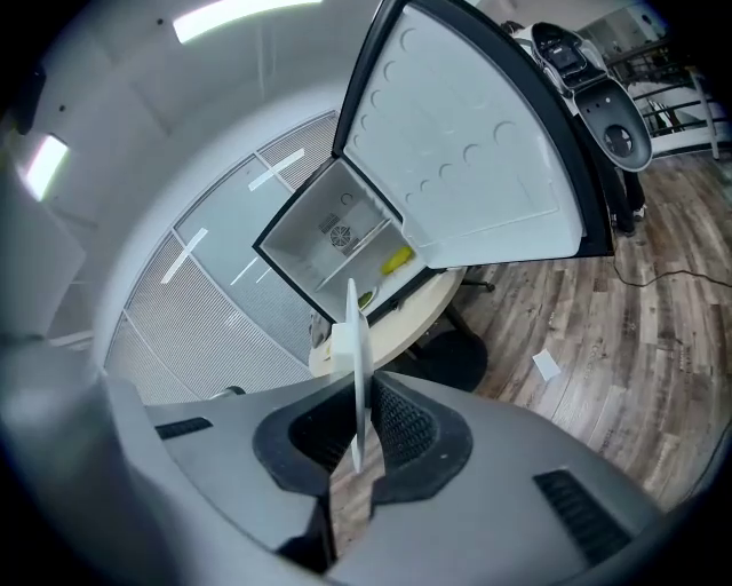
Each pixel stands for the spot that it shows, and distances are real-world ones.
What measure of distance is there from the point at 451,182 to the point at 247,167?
198.2 cm

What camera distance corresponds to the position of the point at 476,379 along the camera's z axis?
0.842m

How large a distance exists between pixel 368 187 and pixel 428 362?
3.929ft

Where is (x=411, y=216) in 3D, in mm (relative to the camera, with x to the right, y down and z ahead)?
(108, -181, 403)

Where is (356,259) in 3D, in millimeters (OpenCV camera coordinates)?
(-48, -131, 726)

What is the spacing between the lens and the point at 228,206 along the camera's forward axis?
1.279 meters

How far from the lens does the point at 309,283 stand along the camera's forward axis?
0.604 metres

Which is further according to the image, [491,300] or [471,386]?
[491,300]

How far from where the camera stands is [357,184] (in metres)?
0.550

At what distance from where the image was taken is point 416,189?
0.330 metres

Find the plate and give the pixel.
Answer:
[357,345]

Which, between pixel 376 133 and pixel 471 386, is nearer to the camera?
pixel 376 133

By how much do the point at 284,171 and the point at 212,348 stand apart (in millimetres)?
1864

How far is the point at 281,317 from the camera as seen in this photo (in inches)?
57.10

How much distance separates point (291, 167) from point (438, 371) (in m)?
2.203

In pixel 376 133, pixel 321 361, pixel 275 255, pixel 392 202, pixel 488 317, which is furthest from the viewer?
pixel 488 317

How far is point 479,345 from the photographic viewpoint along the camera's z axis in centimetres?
99.0

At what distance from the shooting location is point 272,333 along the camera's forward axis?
1.431 metres
